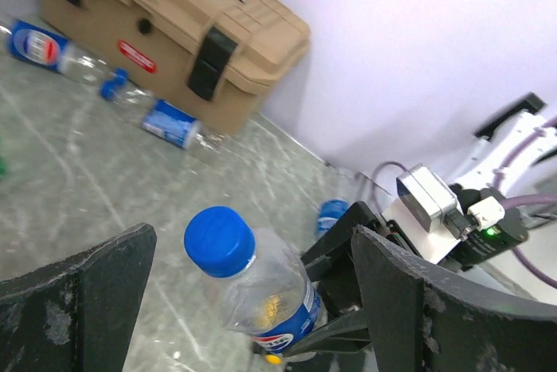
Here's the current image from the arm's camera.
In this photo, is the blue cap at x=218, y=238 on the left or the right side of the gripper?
left
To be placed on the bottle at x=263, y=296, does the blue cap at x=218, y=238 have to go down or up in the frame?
down
